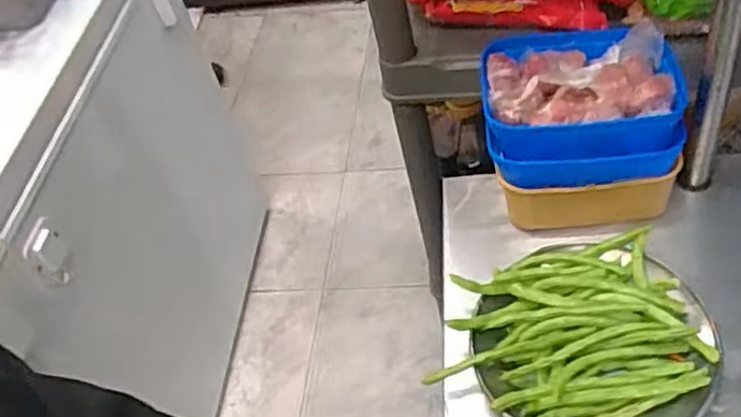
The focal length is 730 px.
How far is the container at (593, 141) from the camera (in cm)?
77.7
